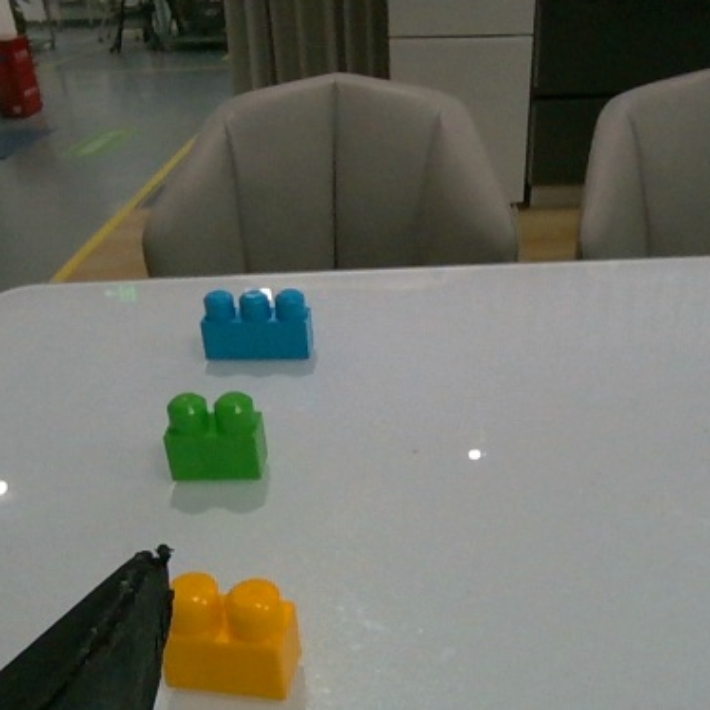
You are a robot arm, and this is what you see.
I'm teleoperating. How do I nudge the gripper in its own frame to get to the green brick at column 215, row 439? 12.8 centimetres to the left, then 22.8 centimetres down, then 35.6 centimetres forward
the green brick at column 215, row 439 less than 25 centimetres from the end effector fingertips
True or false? false
